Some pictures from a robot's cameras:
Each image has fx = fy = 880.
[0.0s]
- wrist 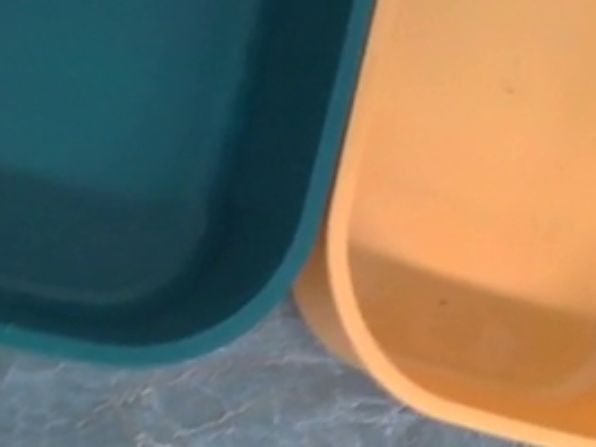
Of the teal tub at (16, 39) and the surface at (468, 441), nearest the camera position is the teal tub at (16, 39).
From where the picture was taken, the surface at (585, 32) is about 343 millimetres away.
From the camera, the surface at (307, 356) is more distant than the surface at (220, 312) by 69 millimetres.
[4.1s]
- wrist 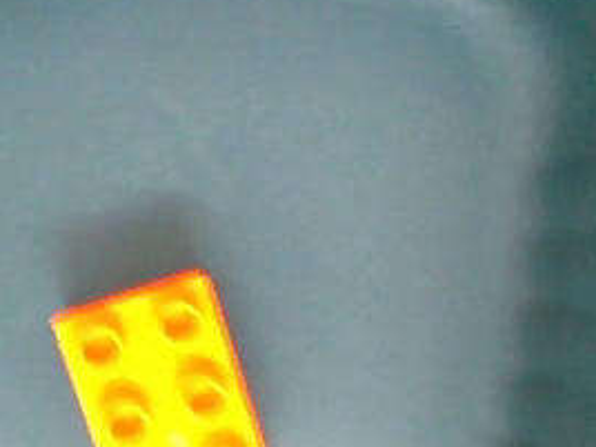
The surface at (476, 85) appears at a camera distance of 196 millimetres.
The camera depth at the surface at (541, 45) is 192 millimetres.
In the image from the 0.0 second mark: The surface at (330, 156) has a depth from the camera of 230 millimetres.
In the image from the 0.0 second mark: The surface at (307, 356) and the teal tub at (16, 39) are 136 millimetres apart.
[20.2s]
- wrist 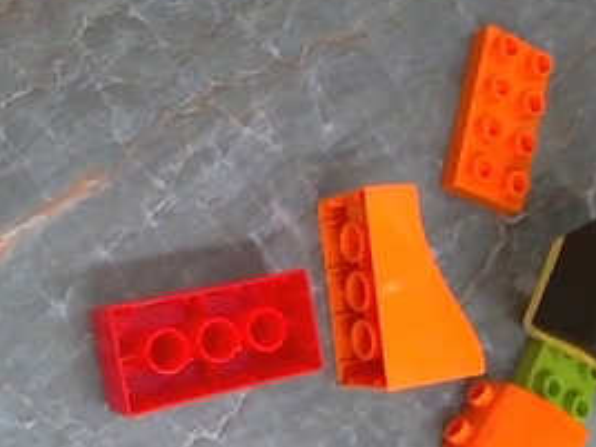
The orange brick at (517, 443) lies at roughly 296 millimetres from the camera.
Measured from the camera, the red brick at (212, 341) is 256 millimetres away.
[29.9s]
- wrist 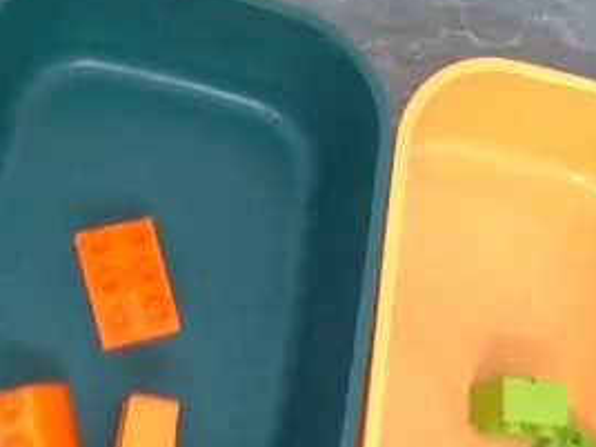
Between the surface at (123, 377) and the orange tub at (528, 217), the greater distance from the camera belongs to the orange tub at (528, 217).
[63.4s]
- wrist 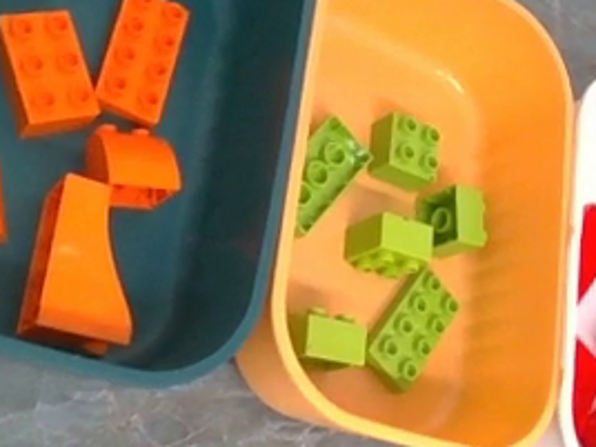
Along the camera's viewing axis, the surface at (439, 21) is 487 millimetres out.
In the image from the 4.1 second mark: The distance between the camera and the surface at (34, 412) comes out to 188 millimetres.
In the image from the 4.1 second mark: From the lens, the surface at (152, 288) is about 174 millimetres away.
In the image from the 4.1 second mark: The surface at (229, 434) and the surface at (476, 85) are 93 millimetres apart.
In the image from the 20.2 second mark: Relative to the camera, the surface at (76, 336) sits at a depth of 256 millimetres.
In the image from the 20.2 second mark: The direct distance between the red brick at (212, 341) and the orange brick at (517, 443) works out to 115 millimetres.
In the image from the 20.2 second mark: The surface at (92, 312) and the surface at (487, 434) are 142 millimetres apart.
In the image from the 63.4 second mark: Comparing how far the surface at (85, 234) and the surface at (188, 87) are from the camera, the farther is the surface at (188, 87).
